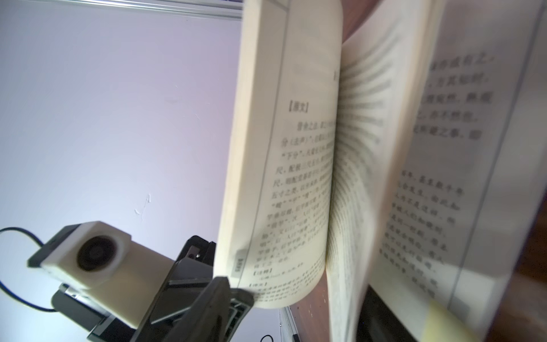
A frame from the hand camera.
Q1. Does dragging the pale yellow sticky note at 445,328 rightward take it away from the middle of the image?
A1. yes

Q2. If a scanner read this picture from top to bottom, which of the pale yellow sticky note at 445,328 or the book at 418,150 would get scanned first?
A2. the book

